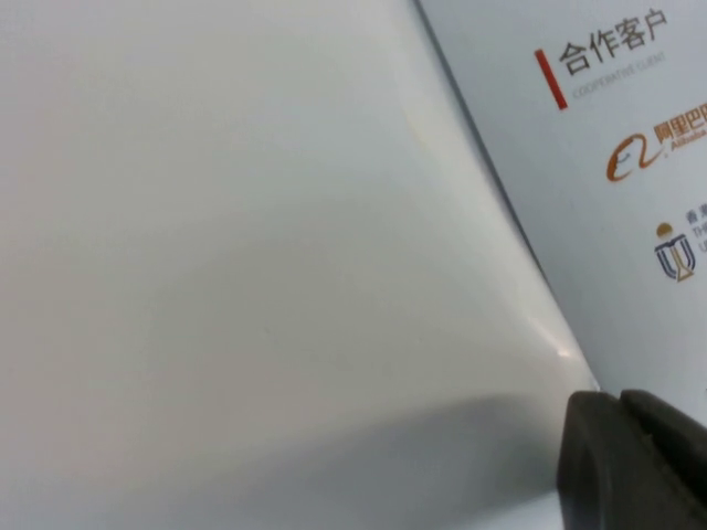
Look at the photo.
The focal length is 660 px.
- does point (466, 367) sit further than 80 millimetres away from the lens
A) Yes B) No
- A
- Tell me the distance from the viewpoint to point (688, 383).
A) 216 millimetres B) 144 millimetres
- B
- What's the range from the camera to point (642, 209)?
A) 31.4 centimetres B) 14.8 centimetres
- B
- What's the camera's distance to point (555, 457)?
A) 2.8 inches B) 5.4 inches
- B
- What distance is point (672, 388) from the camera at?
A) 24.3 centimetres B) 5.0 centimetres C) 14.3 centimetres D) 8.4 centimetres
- C
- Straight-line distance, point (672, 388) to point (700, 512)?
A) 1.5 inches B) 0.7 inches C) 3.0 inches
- C
